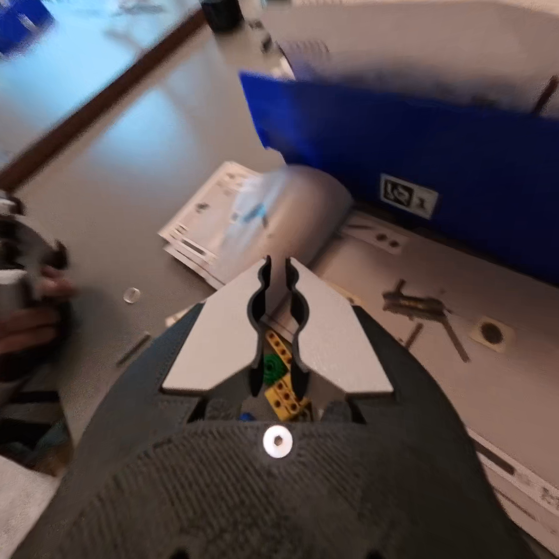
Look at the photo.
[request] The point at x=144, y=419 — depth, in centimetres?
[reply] 5.7 cm
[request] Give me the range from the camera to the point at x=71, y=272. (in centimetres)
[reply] 30.5 cm
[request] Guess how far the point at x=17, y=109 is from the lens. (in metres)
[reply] 0.618 m
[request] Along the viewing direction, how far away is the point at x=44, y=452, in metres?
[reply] 0.278 m
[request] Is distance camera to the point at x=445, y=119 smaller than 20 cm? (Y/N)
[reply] Y
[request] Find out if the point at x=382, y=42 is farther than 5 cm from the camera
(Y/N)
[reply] Y
